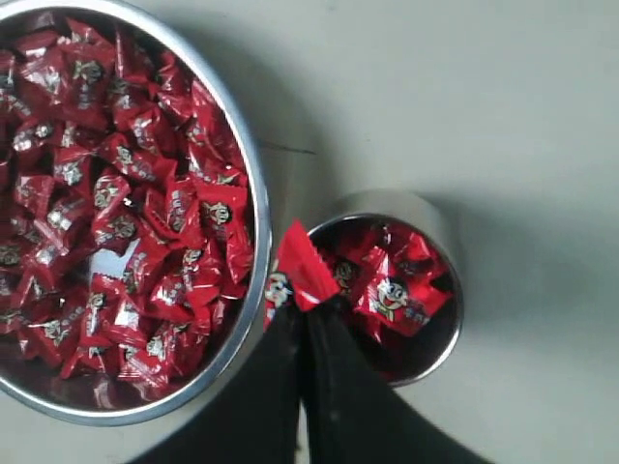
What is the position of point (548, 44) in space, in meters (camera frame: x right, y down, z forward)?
(0.106, -0.074, 0.213)

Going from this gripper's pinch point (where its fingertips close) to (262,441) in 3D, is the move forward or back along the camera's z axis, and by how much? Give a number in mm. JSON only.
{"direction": "back", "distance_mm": 57}

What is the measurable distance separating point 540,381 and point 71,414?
248 millimetres

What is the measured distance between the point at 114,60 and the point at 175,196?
77mm

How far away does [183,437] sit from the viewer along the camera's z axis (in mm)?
64

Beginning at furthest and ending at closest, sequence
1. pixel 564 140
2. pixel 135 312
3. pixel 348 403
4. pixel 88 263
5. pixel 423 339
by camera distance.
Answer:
pixel 88 263 → pixel 135 312 → pixel 564 140 → pixel 423 339 → pixel 348 403

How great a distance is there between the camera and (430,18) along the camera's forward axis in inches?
8.84

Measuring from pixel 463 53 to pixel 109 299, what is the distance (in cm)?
23.4

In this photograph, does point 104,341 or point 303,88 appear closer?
point 303,88

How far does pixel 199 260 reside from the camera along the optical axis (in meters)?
0.254

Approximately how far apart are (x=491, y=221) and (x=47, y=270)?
24.8 centimetres

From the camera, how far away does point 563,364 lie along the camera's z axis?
228 mm

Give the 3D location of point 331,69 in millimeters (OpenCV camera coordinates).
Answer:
(12, -72, 240)

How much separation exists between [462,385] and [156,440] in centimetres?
19.3

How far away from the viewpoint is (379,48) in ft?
0.763

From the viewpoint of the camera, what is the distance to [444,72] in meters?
0.226

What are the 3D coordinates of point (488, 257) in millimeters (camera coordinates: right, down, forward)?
(87, 22, 231)

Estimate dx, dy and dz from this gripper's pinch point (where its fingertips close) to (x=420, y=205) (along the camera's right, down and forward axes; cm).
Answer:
(5.0, -3.5, 9.0)

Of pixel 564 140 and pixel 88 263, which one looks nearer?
pixel 564 140

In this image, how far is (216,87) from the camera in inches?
8.65

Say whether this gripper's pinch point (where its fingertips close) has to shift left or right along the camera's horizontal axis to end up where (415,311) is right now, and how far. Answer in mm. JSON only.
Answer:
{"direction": "right", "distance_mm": 41}

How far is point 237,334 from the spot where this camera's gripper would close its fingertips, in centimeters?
12.1

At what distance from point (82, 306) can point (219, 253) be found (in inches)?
4.06

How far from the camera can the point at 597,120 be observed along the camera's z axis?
0.211 metres

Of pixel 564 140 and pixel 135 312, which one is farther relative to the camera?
pixel 135 312

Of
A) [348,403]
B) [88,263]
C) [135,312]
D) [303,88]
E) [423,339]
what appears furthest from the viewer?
[88,263]

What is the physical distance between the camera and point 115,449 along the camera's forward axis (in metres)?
0.314
